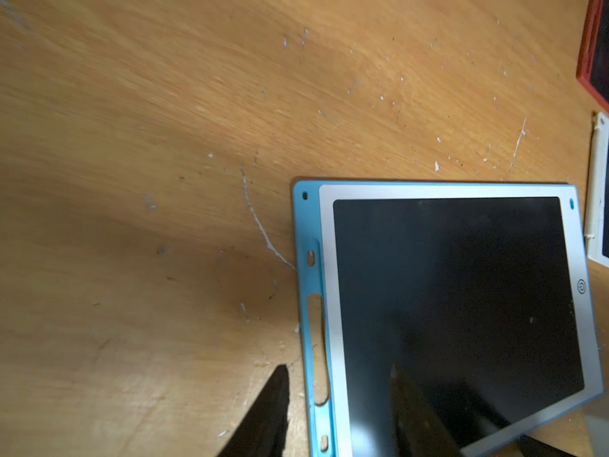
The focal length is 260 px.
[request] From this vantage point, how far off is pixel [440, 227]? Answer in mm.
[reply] 183 millimeters
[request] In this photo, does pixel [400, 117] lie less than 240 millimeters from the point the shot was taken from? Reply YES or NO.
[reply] YES
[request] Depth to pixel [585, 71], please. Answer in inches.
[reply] 9.9 inches
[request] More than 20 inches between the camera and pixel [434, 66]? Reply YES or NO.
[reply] NO
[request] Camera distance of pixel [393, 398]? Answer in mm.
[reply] 88 millimeters
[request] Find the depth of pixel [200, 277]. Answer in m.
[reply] 0.143 meters
